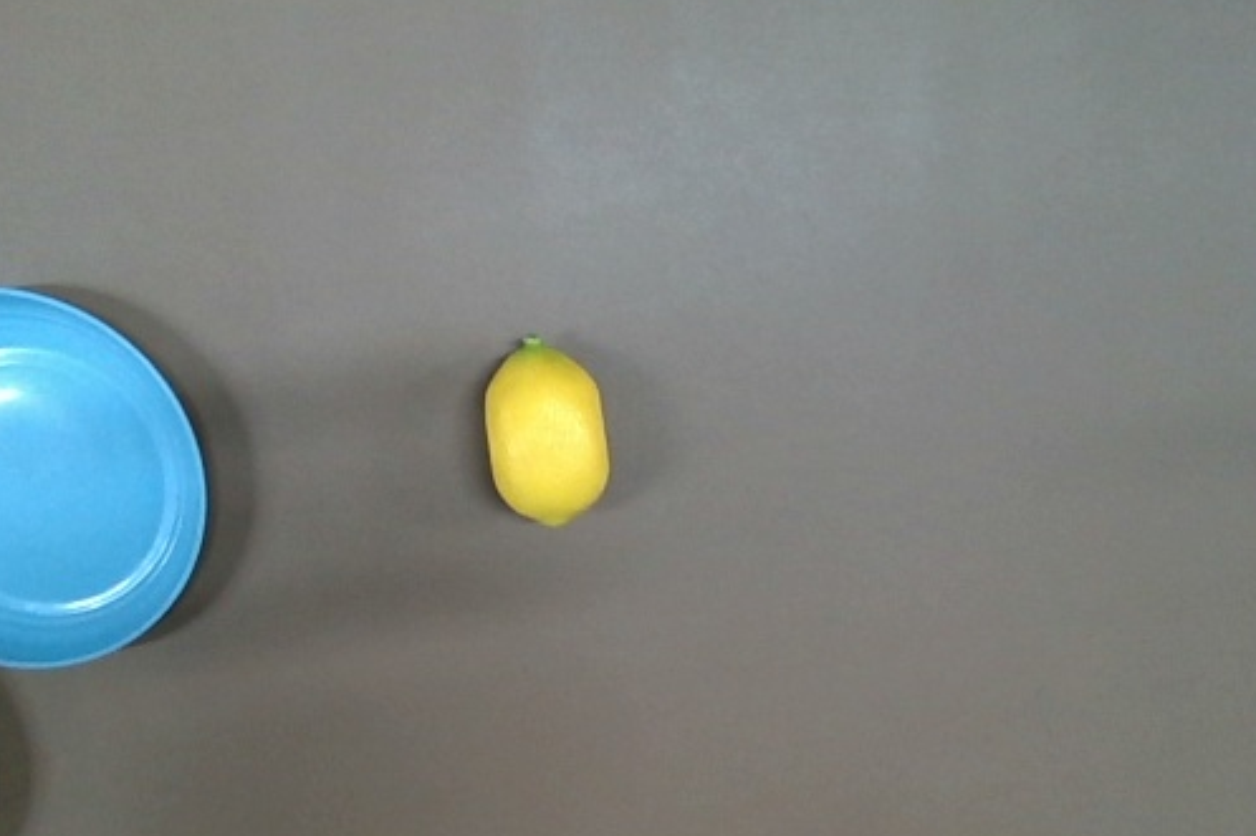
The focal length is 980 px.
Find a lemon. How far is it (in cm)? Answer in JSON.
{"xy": [547, 433], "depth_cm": 46.0}
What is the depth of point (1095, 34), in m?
0.471
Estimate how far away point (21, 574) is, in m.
0.525
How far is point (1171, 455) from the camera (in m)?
0.525
